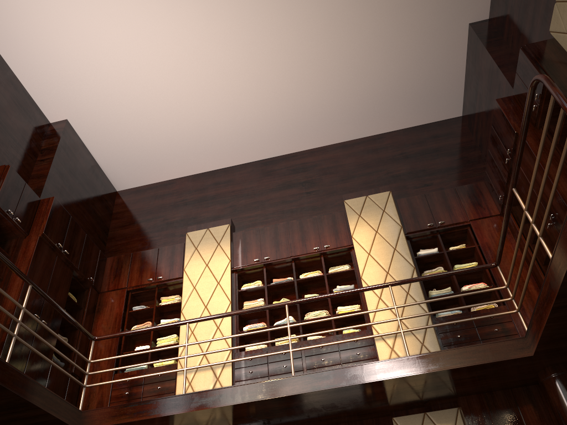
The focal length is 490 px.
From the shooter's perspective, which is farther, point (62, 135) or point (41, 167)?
point (62, 135)

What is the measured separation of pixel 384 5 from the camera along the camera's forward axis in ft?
19.4

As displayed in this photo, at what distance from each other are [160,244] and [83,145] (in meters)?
1.82

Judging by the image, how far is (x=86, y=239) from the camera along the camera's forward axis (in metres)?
6.10

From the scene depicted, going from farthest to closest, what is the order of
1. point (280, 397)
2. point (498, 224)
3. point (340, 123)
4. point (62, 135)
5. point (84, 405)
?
point (340, 123)
point (62, 135)
point (498, 224)
point (84, 405)
point (280, 397)

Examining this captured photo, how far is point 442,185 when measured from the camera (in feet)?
21.4

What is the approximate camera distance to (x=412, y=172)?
6.77 meters

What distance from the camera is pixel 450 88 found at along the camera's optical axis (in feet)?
22.6

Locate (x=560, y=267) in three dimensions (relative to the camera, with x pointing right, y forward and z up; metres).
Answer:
(1.69, 2.99, -0.33)

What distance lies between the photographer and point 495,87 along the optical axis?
5.72m

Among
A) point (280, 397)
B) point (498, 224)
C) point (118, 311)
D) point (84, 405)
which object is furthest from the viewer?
point (118, 311)

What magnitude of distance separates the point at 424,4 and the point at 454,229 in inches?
108

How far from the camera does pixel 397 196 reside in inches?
258

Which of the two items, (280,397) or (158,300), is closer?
(280,397)

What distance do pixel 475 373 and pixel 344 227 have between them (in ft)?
8.11

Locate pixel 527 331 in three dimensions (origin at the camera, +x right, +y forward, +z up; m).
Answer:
(1.90, 3.82, -0.92)

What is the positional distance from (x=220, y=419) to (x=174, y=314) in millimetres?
2061

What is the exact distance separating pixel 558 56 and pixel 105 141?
574 centimetres

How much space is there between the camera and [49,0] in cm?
555

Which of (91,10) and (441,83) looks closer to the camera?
(91,10)

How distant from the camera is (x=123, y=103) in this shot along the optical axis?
6.65 m

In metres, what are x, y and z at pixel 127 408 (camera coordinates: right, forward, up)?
(-1.35, 4.24, -1.70)

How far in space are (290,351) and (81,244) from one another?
312cm
